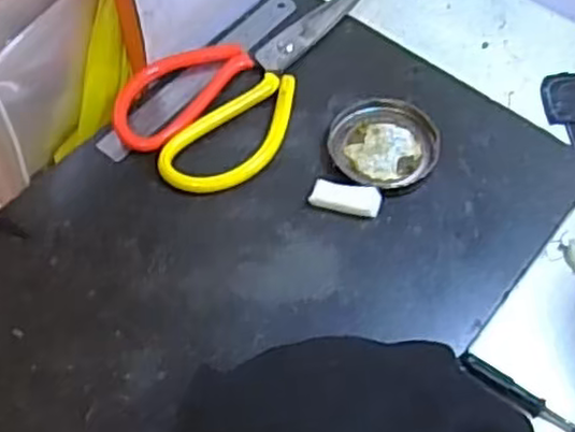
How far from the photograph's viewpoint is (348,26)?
0.506 meters

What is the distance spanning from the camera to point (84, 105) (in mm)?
486

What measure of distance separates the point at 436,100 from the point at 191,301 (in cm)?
19.6

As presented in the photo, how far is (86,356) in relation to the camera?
400mm

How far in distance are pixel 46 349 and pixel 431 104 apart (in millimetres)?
264

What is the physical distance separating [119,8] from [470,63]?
0.783ft

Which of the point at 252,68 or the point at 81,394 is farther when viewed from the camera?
the point at 252,68

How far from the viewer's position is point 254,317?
405 millimetres

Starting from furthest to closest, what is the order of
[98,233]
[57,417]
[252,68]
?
[252,68]
[98,233]
[57,417]

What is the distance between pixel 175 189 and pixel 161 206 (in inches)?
0.52

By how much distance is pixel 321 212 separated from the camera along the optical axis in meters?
0.434

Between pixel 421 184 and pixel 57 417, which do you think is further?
pixel 421 184

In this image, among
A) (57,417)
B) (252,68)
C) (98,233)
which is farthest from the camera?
(252,68)

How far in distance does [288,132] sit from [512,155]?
135 mm

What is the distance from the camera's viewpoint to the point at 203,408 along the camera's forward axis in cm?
28.1

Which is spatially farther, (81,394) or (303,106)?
(303,106)

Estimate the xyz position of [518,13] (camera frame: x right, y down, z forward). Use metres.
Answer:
(0.168, -0.147, 0.544)

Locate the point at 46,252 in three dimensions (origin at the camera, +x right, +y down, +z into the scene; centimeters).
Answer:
(-13.6, 2.0, 43.4)

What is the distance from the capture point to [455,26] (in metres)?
0.542

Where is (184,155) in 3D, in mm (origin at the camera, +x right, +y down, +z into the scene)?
(-62, -37, 455)

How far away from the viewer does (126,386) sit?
39.0cm

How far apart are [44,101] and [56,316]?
14.7 centimetres

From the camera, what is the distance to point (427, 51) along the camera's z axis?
0.533 meters
